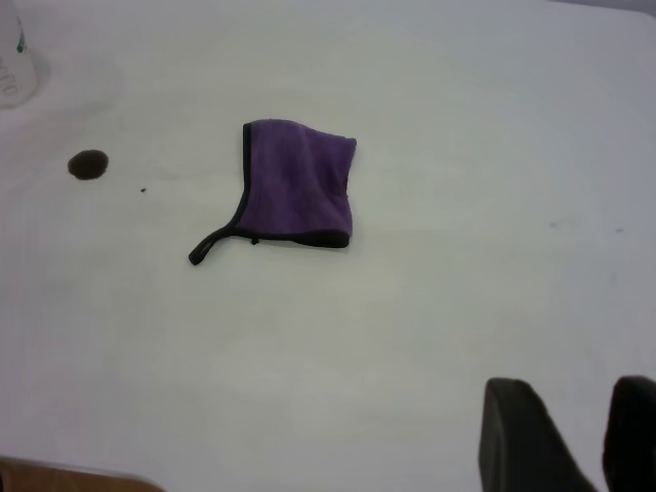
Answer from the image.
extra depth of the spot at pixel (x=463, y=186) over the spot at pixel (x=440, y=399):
4 inches
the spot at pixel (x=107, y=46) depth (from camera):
26 inches
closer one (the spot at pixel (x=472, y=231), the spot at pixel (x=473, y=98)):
the spot at pixel (x=472, y=231)
